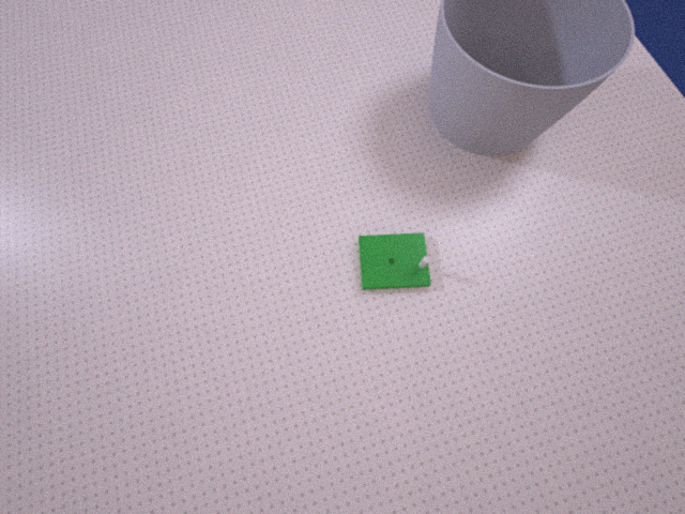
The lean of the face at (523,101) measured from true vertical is 5°.
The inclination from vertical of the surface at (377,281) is 89°.
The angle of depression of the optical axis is 72°.
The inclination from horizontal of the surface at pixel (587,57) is 82°.
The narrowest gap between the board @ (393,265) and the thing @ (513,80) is 15 centimeters.
